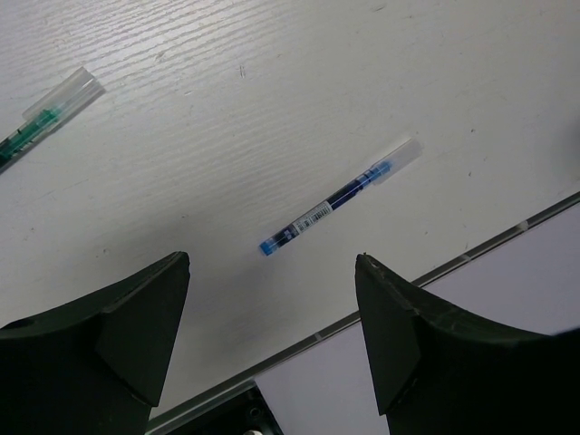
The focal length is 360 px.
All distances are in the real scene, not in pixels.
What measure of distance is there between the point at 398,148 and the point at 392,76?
0.168 ft

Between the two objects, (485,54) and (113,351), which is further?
(485,54)

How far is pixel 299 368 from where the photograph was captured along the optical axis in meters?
0.29

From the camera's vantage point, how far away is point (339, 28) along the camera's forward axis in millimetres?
233

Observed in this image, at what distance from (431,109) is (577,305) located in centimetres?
29.0

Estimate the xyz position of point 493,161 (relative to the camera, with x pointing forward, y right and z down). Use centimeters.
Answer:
(29.7, 17.7, -5.0)

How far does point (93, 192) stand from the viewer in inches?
8.52

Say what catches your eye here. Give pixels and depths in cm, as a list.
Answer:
- pen [340,197]: 25.9 cm

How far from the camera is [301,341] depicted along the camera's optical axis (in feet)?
0.95

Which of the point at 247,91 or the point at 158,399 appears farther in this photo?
the point at 247,91

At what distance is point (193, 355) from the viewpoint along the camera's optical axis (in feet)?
0.87

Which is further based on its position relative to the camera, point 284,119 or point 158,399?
point 284,119

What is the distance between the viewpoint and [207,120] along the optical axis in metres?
0.22

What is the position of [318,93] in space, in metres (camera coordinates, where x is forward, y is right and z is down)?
(0.240, 0.024, -0.086)

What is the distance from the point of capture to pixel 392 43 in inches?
9.68

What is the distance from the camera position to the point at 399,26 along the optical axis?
0.24 meters

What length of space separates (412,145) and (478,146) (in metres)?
0.06

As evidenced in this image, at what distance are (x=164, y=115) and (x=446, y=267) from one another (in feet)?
0.85
